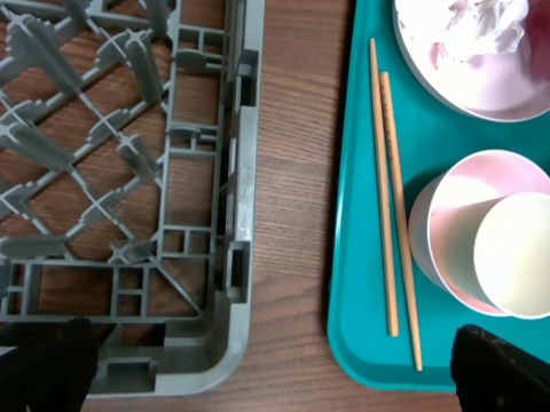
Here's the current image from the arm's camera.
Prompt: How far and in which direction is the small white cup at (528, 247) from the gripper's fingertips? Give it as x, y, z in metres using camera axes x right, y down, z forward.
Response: [0.156, -0.009, 0.131]

